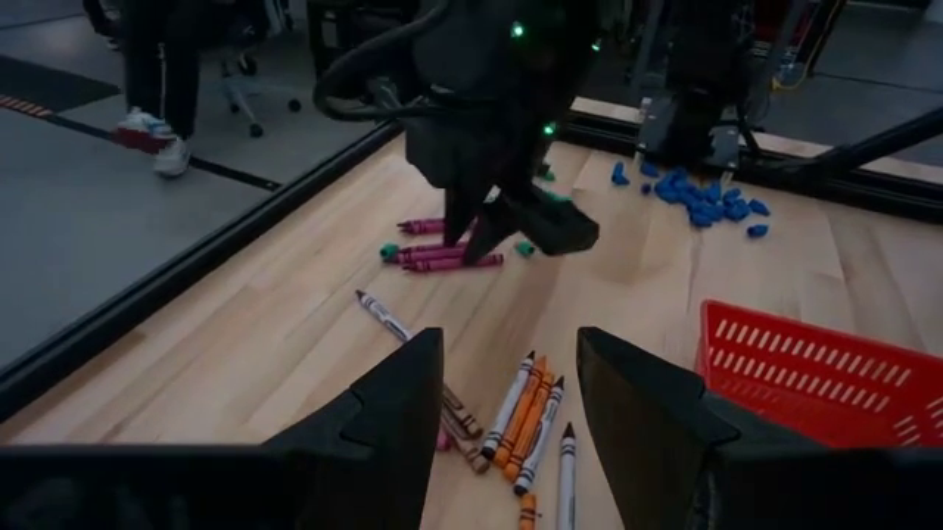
<question>The magenta crayon at (x=414, y=265) on the left side of the tool?</question>
<answer>Yes.</answer>
<question>how far is the hand from the orange crayon at (x=512, y=432) at the finger tips
Answer in m. Round it.</question>
<answer>About 0.21 meters.</answer>
<question>Tell me whether the jaws would still fall short of the magenta crayon at (x=414, y=265) once pushed 0.1 meters along their axis.</question>
<answer>Yes.</answer>
